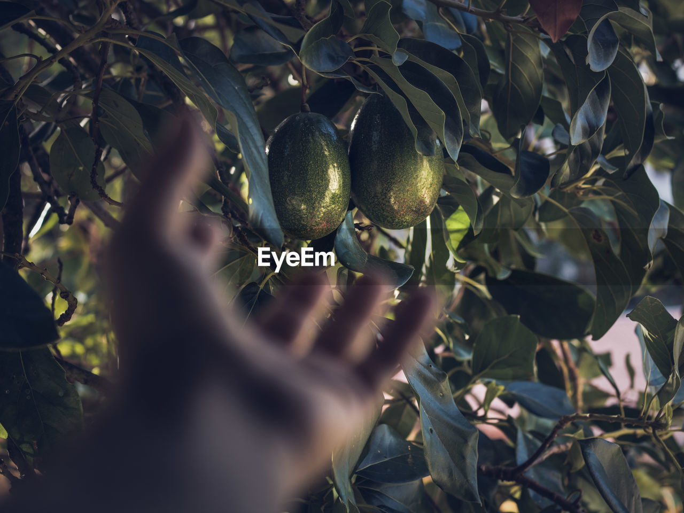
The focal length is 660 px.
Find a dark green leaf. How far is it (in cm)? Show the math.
Position in the image: (241, 123)
Endpoints: (202, 39), (282, 242)
Apparent size = sqrt((282 - 202)**2 + (242 - 39)**2) = 218 px
Actual size ~ 14.4 cm
Depth = focal length * actual size / apparent size = 660 * 14.4 / 218 = 43.6 cm
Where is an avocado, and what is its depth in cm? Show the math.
Position in the image: (391, 168)
Endpoints: (368, 98), (410, 226)
Apparent size = sqrt((410 - 368)**2 + (226 - 98)**2) = 135 px
Actual size ~ 10.6 cm
Depth = focal length * actual size / apparent size = 660 * 10.6 / 135 = 51.8 cm
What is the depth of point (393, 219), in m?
0.523
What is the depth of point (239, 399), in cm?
32.7
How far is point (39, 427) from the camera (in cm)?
48.9
